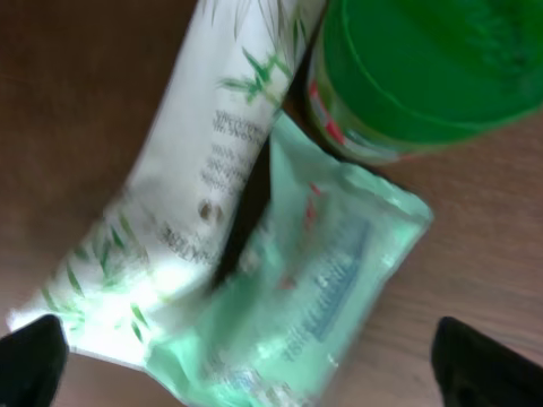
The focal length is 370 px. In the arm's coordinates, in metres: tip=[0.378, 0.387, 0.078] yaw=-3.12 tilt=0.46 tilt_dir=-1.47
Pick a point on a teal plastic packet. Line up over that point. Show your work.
Teal plastic packet: pixel (256, 356)
Where the gripper would land: (249, 302)
Error right in the image ≈ 0.003 m
Error up in the image ≈ -0.018 m
Image right, in the arm's axes = (cos(yaw), sin(yaw)) = (cos(-3.12), sin(-3.12)) = (-1.000, -0.022)
Image up, in the arm's axes = (-sin(yaw), cos(yaw)) = (0.022, -1.000)
Move = error right × image right + error up × image up = 0.003 × (-1.000, -0.022) + (-0.018) × (0.022, -1.000) = (-0.003, 0.018) m
Target = tip + move = (0.378, 0.387) + (-0.003, 0.018) = (0.375, 0.405) m
Distance to move = √((-0.003)² + 0.018²) = 0.018 m
Lined up before moving (within 0.02 m)? 0.018 < 0.02, so yes
